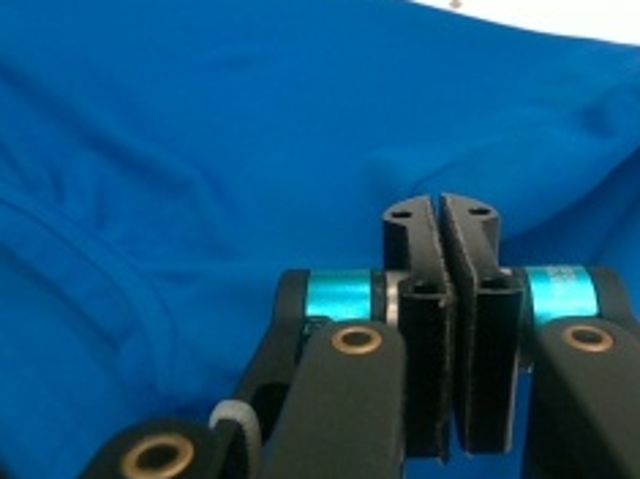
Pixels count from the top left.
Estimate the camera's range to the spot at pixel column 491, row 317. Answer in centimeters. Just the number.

8.0

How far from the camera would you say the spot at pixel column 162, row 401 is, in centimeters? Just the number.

17.9

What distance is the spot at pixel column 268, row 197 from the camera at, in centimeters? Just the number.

21.5

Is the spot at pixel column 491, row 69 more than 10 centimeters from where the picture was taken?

Yep

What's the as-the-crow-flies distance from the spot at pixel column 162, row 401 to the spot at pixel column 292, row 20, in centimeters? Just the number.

17.9

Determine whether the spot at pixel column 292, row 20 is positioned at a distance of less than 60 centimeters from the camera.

Yep

